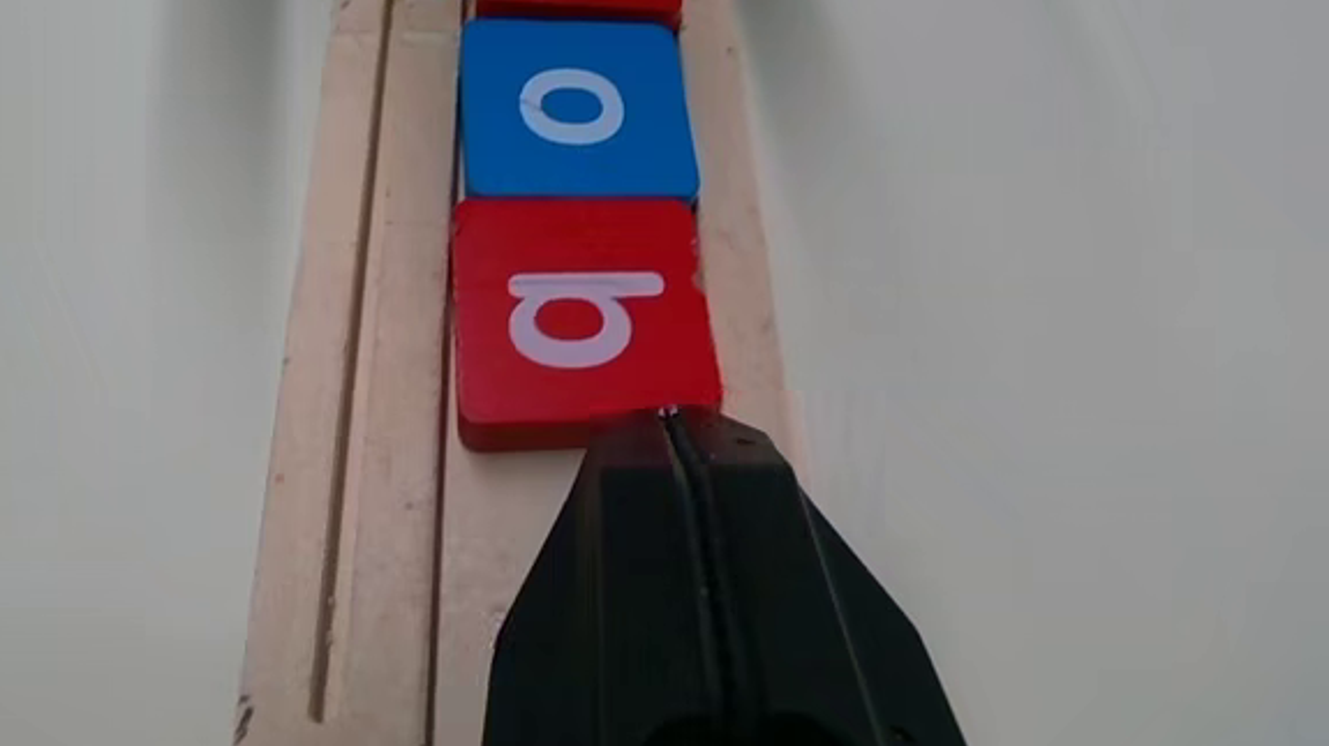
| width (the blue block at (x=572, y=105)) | 2.7 cm |
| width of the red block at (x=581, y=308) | 2.7 cm |
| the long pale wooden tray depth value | 9.1 cm |
